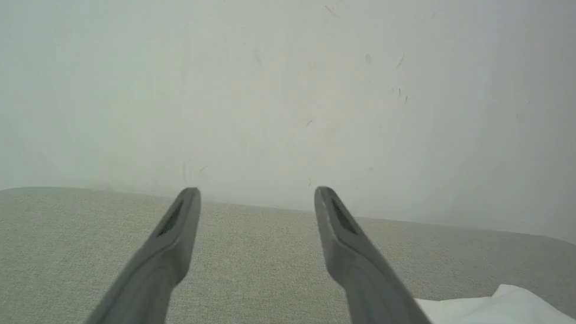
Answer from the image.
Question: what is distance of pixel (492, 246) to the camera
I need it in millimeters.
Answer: Close to 461 mm.

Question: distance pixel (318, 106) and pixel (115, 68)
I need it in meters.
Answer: About 0.376 m.

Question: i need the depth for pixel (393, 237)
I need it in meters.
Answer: Somewhere near 0.437 m.

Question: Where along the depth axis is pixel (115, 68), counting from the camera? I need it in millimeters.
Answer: Looks like 488 mm.

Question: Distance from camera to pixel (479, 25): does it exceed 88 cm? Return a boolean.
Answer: False

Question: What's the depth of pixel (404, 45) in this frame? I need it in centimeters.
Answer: It's 53.8 cm away.

